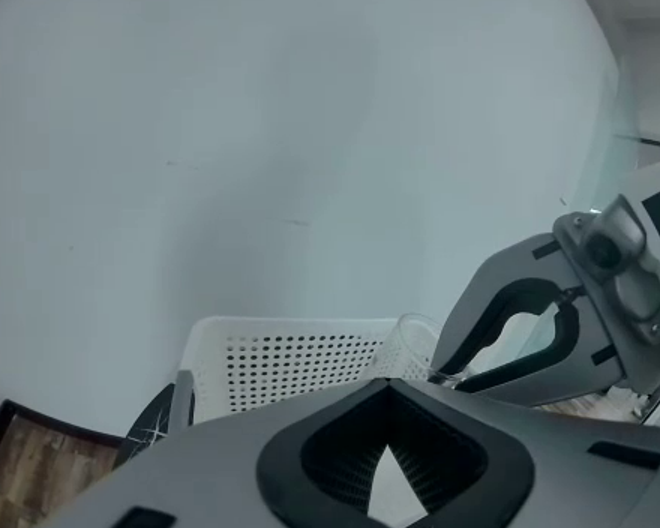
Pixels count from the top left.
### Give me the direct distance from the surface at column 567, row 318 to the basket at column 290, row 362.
0.342 m

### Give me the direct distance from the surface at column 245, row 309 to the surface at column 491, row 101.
0.881 m

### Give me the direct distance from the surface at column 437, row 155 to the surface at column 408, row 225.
0.202 m

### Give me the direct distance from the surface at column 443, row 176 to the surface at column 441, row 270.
0.294 m

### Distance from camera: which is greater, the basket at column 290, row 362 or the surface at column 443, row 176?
the surface at column 443, row 176

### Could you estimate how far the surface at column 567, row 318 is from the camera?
0.080 m

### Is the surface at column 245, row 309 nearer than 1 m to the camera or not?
yes

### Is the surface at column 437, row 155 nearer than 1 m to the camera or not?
yes

